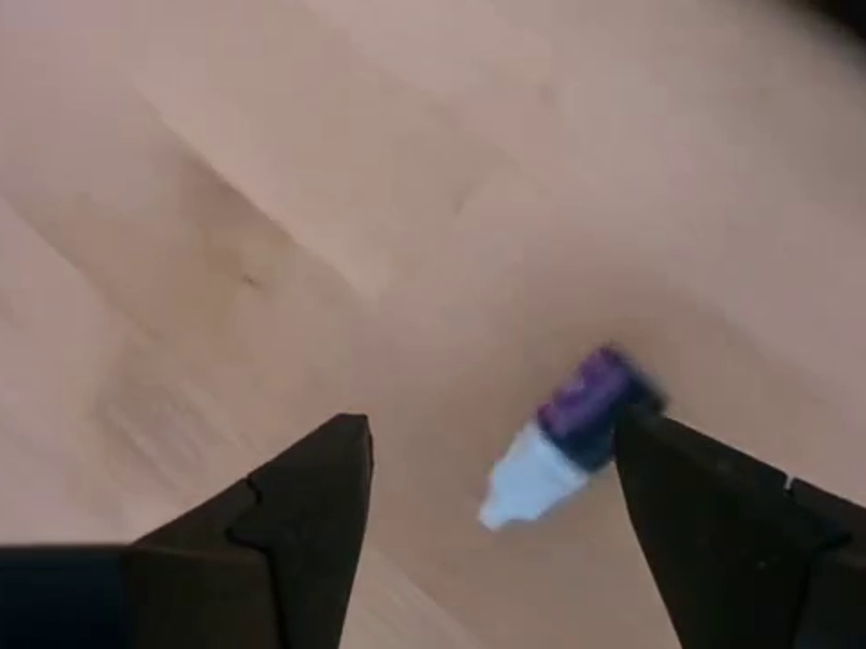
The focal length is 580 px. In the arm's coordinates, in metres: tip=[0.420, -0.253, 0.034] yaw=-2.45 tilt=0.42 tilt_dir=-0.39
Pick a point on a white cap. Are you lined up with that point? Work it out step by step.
White cap: at (534, 478)
Spot straight below the gripper: (510, 405)
Error right in the image ≈ 0.006 m
Error up in the image ≈ -0.016 m
Image right, in the arm's axes = (cos(yaw), sin(yaw)) = (cos(-2.45), sin(-2.45)) = (-0.770, -0.638)
Image up, in the arm's axes = (-sin(yaw), cos(yaw)) = (0.638, -0.770)
Move = error right * image right + error up * image up = 0.006 * (-0.770, -0.638) + (-0.016) * (0.638, -0.770) = (-0.015, 0.008) m
Goal = tip + move = (0.420, -0.253) + (-0.015, 0.008) = (0.405, -0.245) m
Distance to move = sqrt((-0.015)^2 + 0.008^2) = 0.017 m
Lined up (within 0.02 m)? 0.017 < 0.02, so yes
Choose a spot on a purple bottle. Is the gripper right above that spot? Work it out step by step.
Purple bottle: at (563, 444)
Spot straight below the gripper: (510, 405)
Error right in the image ≈ 0.013 m
Error up in the image ≈ -0.007 m
Image right, in the arm's axes = (cos(yaw), sin(yaw)) = (cos(-2.45), sin(-2.45)) = (-0.770, -0.638)
Image up, in the arm's axes = (-sin(yaw), cos(yaw)) = (0.638, -0.770)
Move = error right * image right + error up * image up = 0.013 * (-0.770, -0.638) + (-0.007) * (0.638, -0.770) = (-0.014, -0.003) m
Goal = tip + move = (0.420, -0.253) + (-0.014, -0.003) = (0.406, -0.256) m
Distance to move = sqrt((-0.014)^2 + (-0.003)^2) = 0.014 m
Lined up (within 0.02 m)? 0.014 < 0.02, so yes
